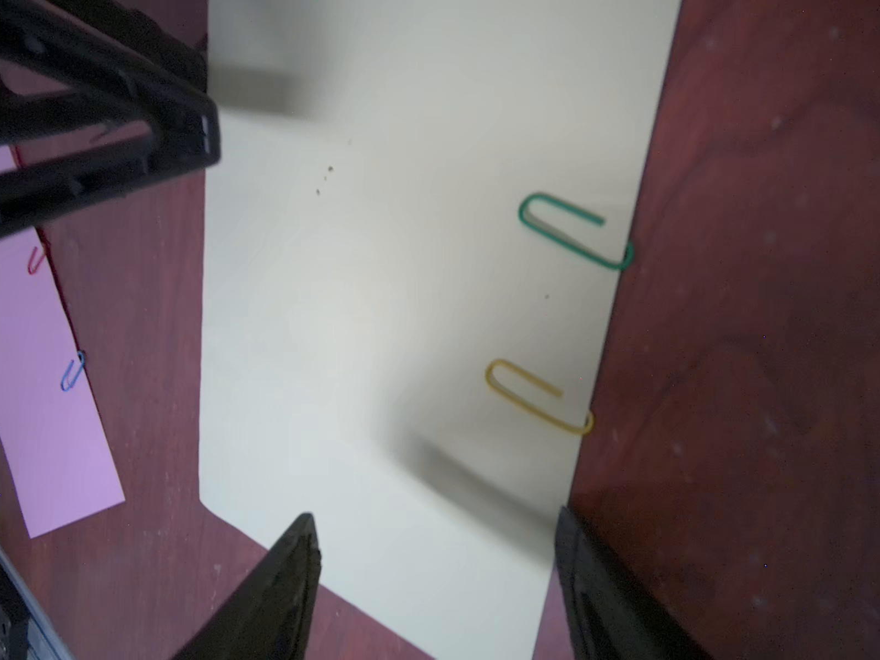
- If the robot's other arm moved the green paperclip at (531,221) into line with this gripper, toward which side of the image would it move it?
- Left.
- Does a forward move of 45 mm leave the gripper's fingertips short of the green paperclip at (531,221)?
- No.
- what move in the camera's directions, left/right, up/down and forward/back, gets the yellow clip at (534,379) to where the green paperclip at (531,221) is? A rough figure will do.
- 2 mm to the left, 37 mm up, 4 mm back.
